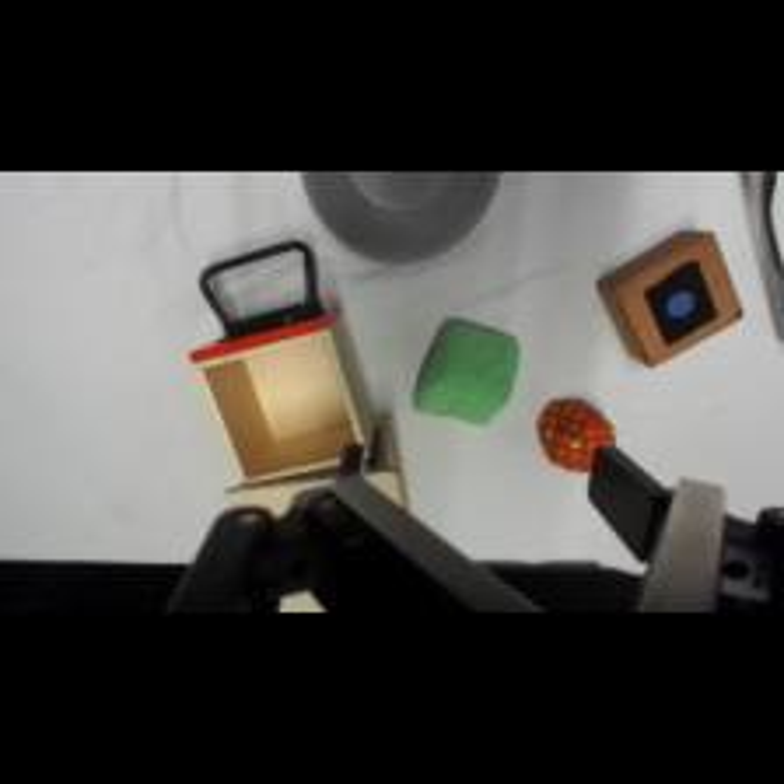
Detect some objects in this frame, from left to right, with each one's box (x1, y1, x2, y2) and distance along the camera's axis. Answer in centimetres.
1. small wooden drawer box: [189, 242, 374, 490], 43.7 cm
2. gray bowl: [301, 172, 500, 262], 32.6 cm
3. green block: [413, 322, 522, 427], 39.1 cm
4. orange patterned ball: [539, 399, 616, 472], 41.6 cm
5. brown wooden cube: [598, 231, 742, 368], 36.9 cm

